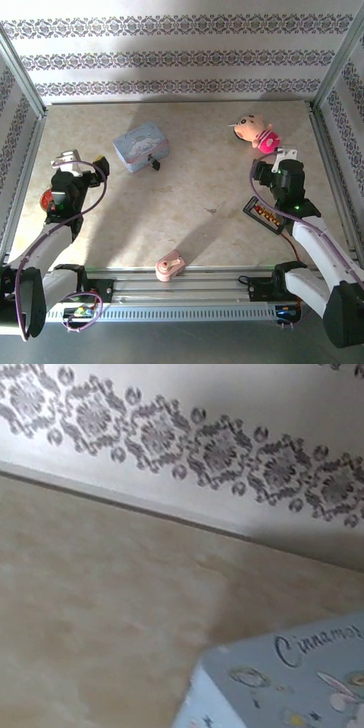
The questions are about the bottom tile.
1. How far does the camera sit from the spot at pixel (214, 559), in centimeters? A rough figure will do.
50 cm
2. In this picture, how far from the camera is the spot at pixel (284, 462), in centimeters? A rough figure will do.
52 cm
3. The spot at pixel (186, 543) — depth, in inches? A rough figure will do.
20 in
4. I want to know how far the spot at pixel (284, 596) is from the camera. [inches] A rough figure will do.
19 in
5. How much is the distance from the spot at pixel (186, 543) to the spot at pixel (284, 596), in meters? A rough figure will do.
0.10 m
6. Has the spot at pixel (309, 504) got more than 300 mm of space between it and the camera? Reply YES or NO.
YES
